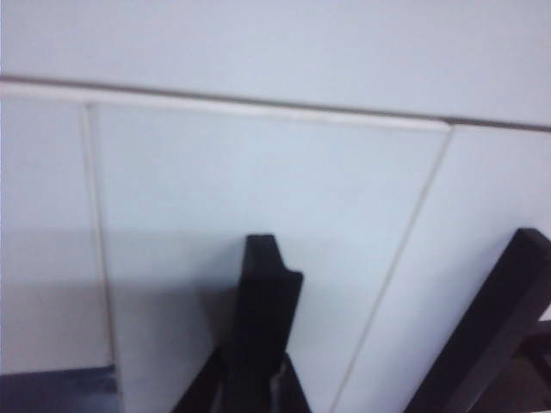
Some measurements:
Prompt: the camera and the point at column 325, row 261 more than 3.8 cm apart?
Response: yes

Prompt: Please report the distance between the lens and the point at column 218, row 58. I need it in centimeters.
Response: 6.3 cm

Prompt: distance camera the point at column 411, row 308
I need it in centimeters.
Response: 11.0 cm

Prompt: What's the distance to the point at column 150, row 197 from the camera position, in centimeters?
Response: 7.4 cm

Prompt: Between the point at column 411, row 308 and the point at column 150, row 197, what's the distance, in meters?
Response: 0.077 m

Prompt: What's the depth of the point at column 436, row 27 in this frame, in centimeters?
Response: 6.8 cm

